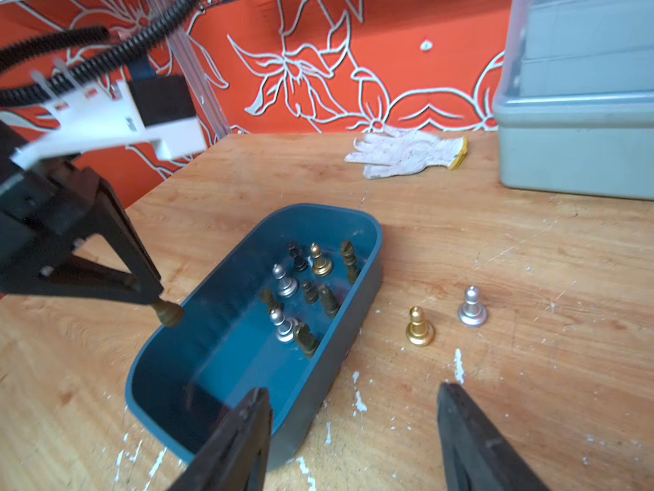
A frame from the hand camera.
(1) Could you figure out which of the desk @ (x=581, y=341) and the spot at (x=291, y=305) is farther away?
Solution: The spot at (x=291, y=305)
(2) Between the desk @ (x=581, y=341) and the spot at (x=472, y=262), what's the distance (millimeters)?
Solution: Approx. 115 millimeters
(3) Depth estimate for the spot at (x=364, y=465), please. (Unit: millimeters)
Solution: Approx. 228 millimeters
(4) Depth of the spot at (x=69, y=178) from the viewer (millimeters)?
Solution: Approx. 177 millimeters
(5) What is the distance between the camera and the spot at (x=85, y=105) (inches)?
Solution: Approx. 7.0 inches
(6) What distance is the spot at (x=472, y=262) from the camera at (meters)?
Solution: Approx. 0.319 meters
